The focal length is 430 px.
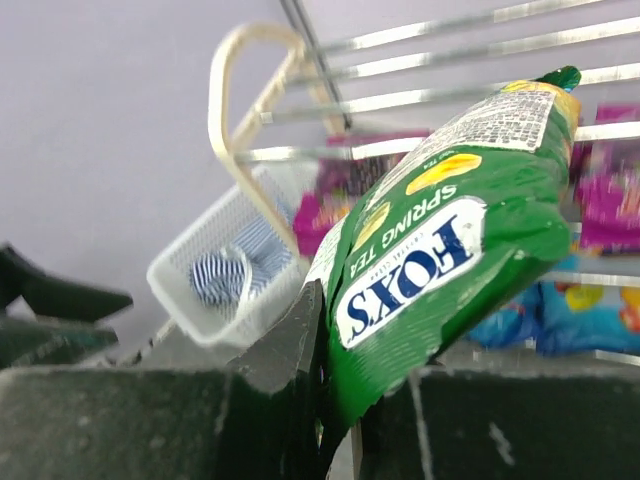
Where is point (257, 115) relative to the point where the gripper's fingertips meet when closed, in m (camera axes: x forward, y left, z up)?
(0.284, 0.067, 0.141)

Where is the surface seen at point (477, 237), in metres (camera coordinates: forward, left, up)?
(0.075, -0.028, 0.000)

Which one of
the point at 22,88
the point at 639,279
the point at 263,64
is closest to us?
the point at 639,279

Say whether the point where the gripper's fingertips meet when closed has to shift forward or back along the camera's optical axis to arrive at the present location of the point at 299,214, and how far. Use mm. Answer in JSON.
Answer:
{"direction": "forward", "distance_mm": 335}

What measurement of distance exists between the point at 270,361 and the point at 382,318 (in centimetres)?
2.3

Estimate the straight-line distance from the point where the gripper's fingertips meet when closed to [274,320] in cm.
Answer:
57.1

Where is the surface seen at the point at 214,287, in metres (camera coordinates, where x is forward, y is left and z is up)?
(0.784, 0.188, -0.085)

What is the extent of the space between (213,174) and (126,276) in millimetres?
254

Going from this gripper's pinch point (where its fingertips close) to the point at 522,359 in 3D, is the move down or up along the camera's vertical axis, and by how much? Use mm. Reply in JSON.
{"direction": "down", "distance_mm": 131}

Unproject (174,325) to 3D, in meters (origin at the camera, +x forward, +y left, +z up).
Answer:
(0.821, 0.272, -0.160)

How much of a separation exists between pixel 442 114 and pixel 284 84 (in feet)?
1.456

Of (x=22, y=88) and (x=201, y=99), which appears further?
(x=201, y=99)

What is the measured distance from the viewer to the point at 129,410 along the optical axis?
0.107 ft

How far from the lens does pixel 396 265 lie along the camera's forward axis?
8.7 centimetres

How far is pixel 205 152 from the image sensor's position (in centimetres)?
84.8

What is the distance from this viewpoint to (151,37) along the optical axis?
0.718 m

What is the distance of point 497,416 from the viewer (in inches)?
1.21

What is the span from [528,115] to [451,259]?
4.9cm

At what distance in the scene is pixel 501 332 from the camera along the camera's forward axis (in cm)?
49.5

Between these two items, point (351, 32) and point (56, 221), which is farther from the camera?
point (351, 32)

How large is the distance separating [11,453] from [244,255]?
75.8 centimetres

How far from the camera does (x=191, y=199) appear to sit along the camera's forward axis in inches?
33.78

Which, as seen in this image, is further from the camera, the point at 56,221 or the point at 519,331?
the point at 56,221

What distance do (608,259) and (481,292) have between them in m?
0.523

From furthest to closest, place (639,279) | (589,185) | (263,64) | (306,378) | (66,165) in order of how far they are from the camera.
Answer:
(263,64)
(66,165)
(639,279)
(589,185)
(306,378)

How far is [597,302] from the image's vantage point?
1.548 ft

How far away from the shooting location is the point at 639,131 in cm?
24.4
